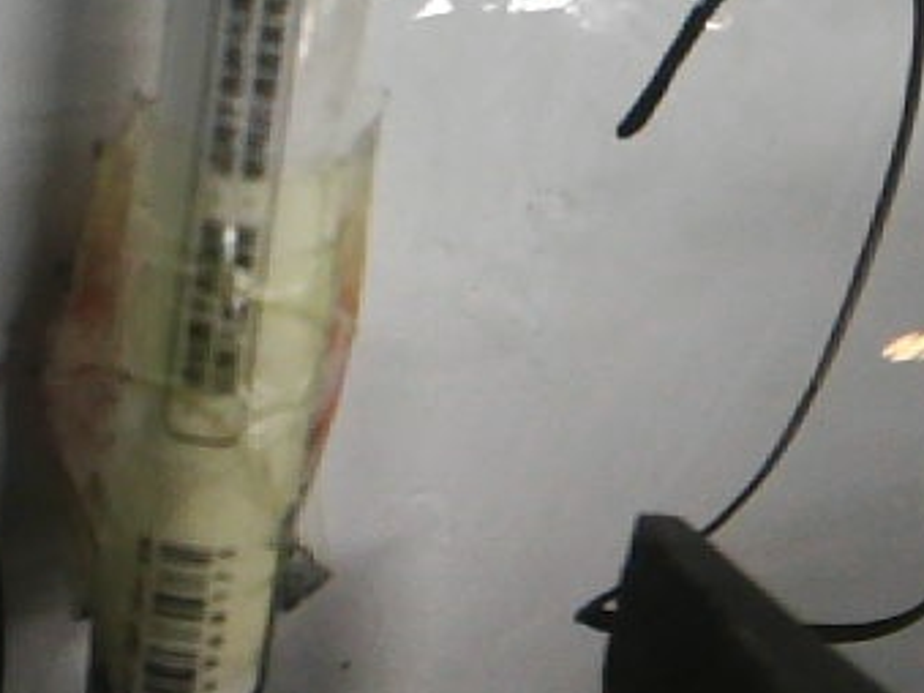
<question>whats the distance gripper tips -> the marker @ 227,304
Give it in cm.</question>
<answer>Roughly 3.3 centimetres</answer>
